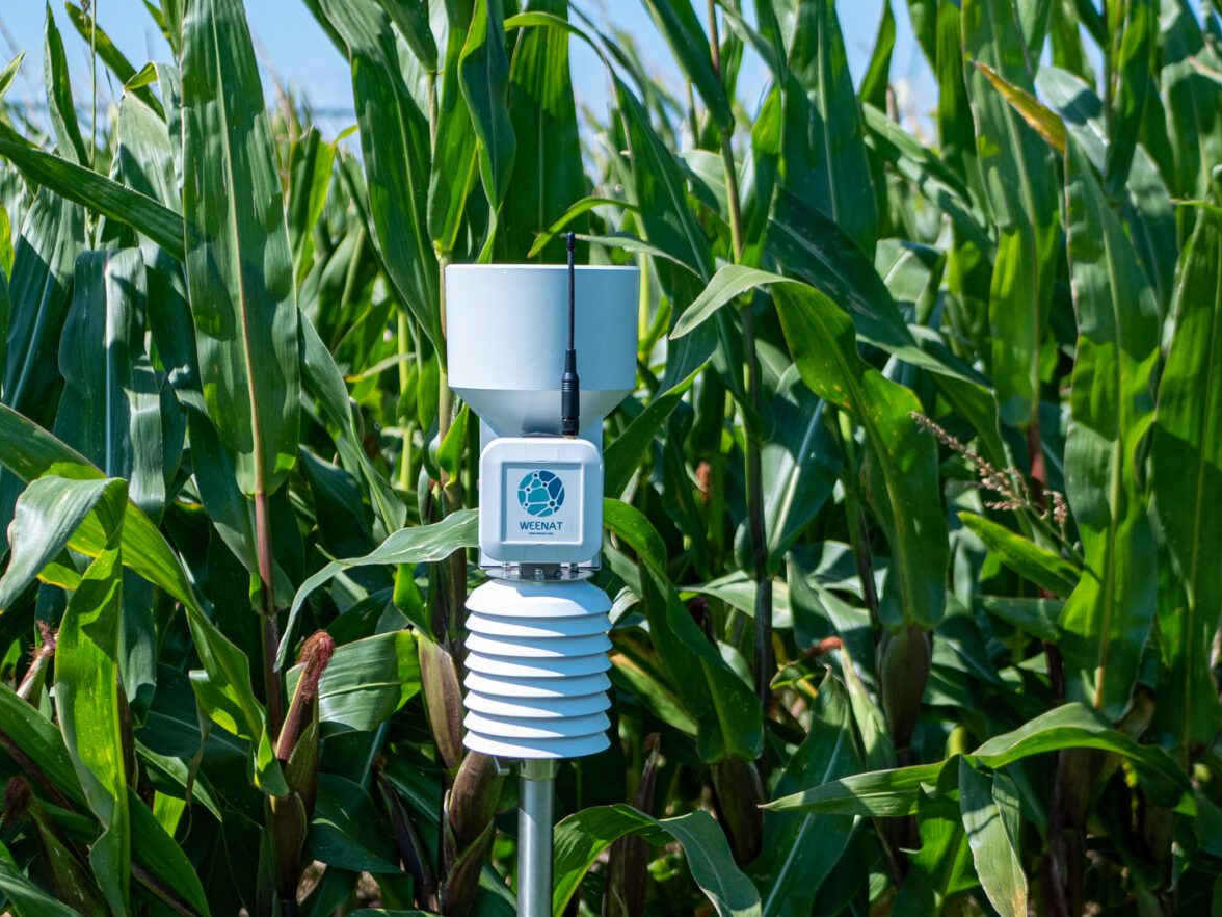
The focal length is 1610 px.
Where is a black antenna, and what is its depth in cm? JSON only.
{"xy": [570, 349], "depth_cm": 135.7}
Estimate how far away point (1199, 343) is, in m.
1.708
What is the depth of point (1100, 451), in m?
1.739
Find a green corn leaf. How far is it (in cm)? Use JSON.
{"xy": [1110, 450], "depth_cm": 173.7}
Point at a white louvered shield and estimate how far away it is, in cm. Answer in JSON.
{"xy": [538, 670], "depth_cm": 132.6}
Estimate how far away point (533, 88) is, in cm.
172.2
